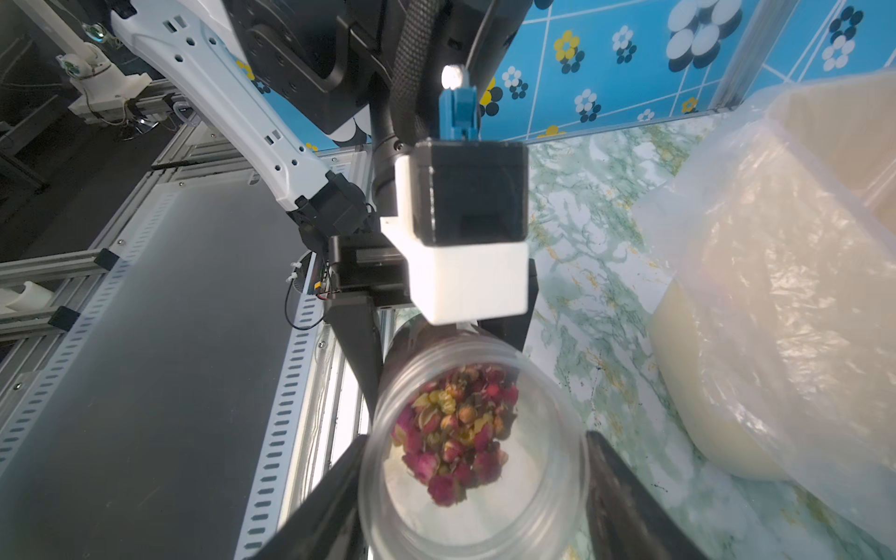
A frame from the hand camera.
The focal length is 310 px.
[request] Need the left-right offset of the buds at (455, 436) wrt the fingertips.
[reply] 5 millimeters left
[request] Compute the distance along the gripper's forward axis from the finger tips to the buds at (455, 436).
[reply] 20 millimeters
